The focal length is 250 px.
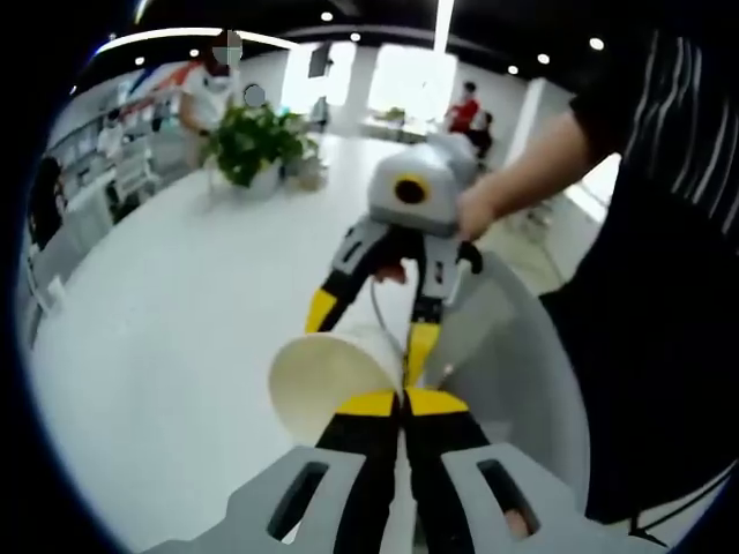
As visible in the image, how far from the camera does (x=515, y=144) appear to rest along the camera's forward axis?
155.84 inches

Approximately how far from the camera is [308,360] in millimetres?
108

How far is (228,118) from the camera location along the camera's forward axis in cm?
50.5

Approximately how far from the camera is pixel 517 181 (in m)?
0.266

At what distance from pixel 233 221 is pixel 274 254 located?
230mm

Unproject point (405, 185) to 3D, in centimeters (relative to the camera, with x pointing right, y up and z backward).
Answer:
(0.8, 7.3, -17.2)

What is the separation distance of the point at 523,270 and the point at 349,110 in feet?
14.294

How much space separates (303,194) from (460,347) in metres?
0.686

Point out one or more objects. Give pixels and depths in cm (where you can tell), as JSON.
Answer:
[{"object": "white paper cup", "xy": [323, 375], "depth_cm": 10.8}, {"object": "white table", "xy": [162, 312]}, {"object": "potted plant", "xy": [248, 139], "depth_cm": 50.7}]

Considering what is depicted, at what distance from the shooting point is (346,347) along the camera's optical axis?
106 mm

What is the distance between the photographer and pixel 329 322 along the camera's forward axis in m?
0.186

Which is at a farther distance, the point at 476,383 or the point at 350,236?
the point at 476,383

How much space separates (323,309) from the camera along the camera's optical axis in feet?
0.602

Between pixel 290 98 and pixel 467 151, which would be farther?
pixel 290 98

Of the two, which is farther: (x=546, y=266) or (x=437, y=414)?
(x=546, y=266)

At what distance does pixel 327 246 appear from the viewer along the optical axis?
0.554 meters

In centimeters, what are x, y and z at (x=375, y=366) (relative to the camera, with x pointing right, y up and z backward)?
(-0.9, -3.7, -10.5)

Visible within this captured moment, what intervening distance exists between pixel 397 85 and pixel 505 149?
254.4cm
